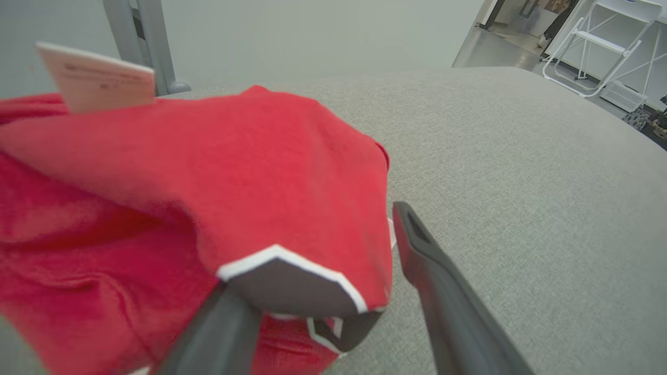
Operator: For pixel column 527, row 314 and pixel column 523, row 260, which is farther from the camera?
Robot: Pixel column 523, row 260.
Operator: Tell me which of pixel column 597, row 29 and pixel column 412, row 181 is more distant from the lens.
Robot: It's pixel column 597, row 29.
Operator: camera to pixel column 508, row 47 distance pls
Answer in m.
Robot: 2.837 m from the camera.
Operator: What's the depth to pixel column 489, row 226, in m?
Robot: Roughly 0.193 m.
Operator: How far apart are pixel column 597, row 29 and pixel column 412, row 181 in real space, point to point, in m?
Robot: Roughly 3.354 m in a straight line.
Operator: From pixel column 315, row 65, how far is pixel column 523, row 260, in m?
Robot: They're about 0.520 m apart.
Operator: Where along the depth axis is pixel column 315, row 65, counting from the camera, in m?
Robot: Maybe 0.554 m.
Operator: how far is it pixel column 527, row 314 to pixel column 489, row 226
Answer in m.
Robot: Somewhere around 0.063 m.
